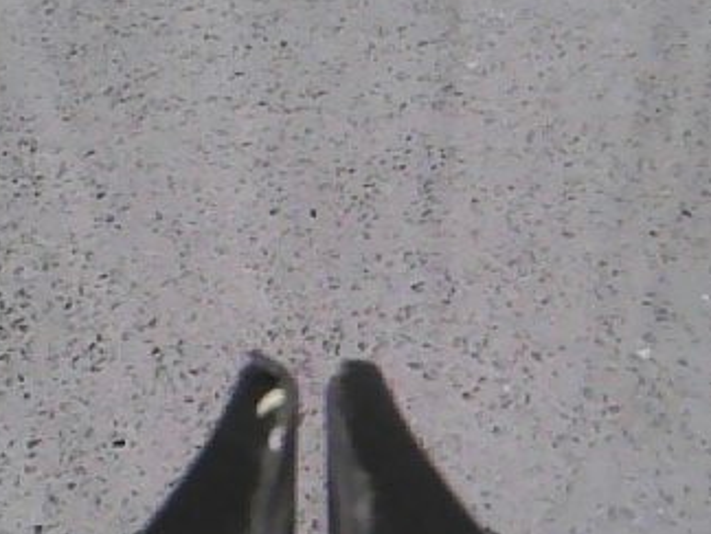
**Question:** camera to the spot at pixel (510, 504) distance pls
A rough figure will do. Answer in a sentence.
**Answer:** The spot at pixel (510, 504) sits 25 cm from the camera.

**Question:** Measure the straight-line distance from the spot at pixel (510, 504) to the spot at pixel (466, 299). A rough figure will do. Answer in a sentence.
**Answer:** Measured in 3D, the distance from the spot at pixel (510, 504) to the spot at pixel (466, 299) is 6 cm.

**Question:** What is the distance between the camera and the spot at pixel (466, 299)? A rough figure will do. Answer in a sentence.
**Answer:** In camera coordinates, the spot at pixel (466, 299) has a depth of 28 cm.

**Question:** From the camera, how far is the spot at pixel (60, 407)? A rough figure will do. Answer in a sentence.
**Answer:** Along the camera's viewing axis, the spot at pixel (60, 407) is 26 cm out.

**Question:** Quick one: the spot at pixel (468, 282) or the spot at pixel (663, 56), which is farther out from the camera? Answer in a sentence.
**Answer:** Looking at the spot at pixel (663, 56) and the spot at pixel (468, 282), the one further back is the spot at pixel (663, 56).

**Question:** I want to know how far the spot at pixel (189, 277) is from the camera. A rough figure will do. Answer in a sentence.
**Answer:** From the lens, the spot at pixel (189, 277) is about 29 cm away.

